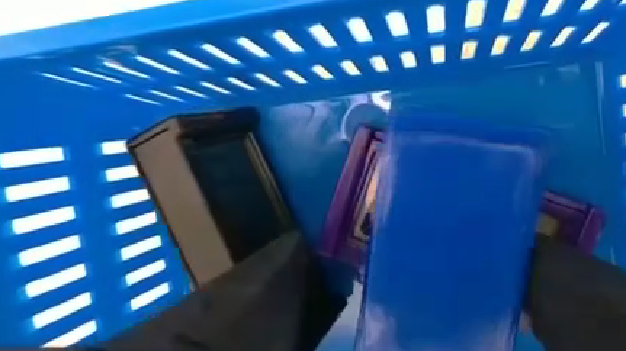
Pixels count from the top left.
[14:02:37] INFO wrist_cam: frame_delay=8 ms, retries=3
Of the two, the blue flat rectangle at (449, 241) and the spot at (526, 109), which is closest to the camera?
The blue flat rectangle at (449, 241).

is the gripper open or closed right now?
it's open

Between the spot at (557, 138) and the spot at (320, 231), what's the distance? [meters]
0.072 m.

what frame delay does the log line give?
the log line gives a frame delay of 8 ms.

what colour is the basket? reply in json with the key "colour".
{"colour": "blue"}

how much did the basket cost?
i can't tell what the basket cost from a photo.

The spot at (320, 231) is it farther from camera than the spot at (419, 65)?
Yes.

